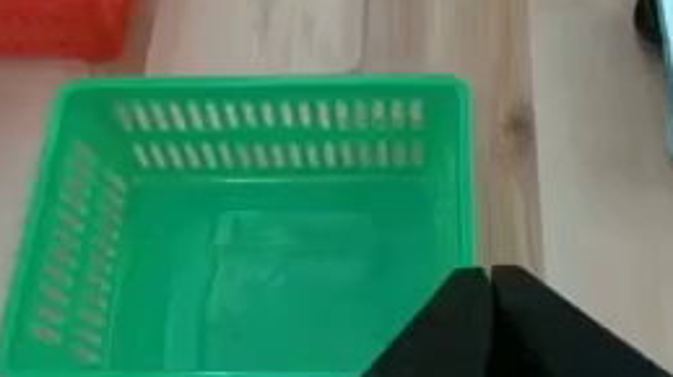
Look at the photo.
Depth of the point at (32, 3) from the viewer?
35.2 cm.

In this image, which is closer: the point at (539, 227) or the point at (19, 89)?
The point at (539, 227).

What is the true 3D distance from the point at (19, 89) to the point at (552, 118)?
23.8 cm.

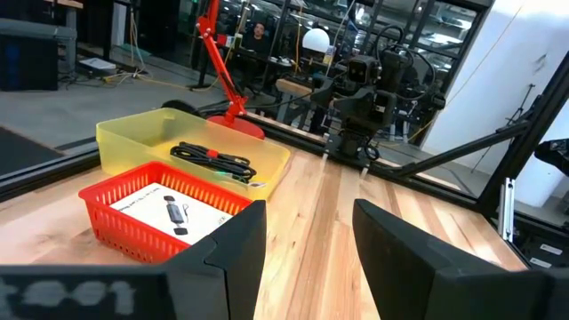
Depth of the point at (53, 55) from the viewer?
267.7 cm.

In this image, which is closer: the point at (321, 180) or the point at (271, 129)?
The point at (321, 180).

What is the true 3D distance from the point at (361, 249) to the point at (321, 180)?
52.5 cm.

